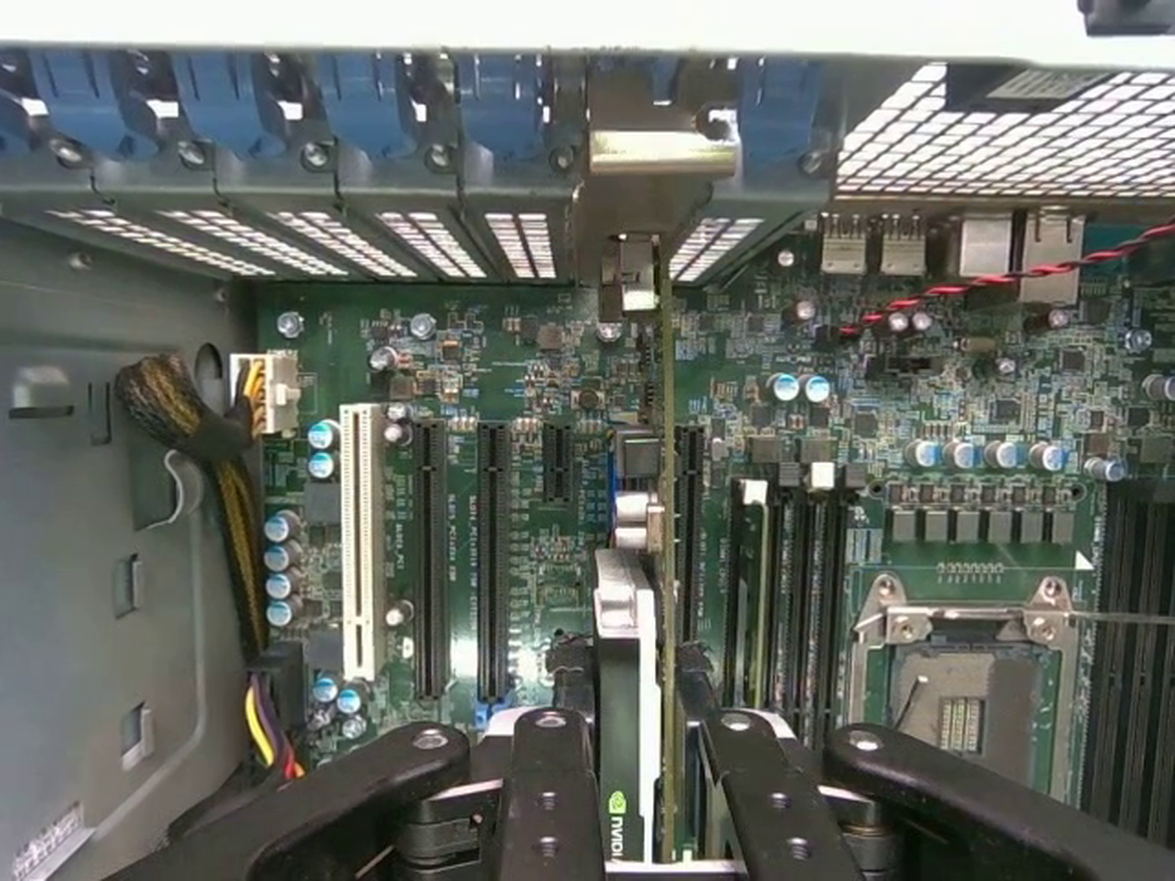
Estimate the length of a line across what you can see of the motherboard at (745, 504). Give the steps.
Physical size ≈ 27.5 cm
Edge pixels: (264, 479), (1104, 524)
Size in pixels = √((1104 − 264)² + (524 − 479)²) = 841 px
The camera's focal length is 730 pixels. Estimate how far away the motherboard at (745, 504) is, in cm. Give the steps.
Distance = focal length × physical size ÷ size in pixels = 730 × 27.5 ÷ 841 = 23.9 cm
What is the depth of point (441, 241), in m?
0.159
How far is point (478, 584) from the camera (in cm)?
23.4
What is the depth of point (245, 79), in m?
0.103
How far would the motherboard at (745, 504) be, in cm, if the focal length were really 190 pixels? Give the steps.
Distance = focal length × physical size ÷ size in pixels = 190 × 27.5 ÷ 841 = 6.2 cm
